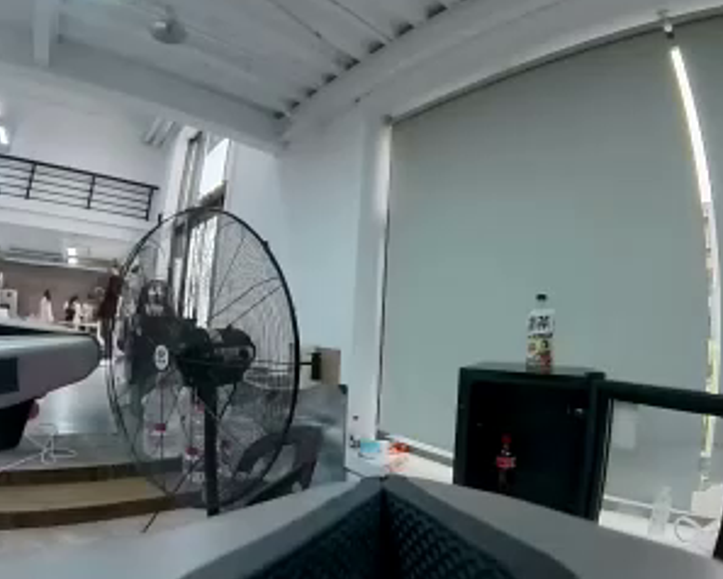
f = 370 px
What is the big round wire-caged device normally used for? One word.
Cooling
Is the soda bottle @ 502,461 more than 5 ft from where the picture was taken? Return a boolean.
false
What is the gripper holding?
No gripper fingers are clearly visible, and nothing is seen being held.
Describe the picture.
A bright indoor space with a white ceiling has a large black fan on the left, a big pale window shade, and a dark open cabinet on the right with one bottle on top and another inside.
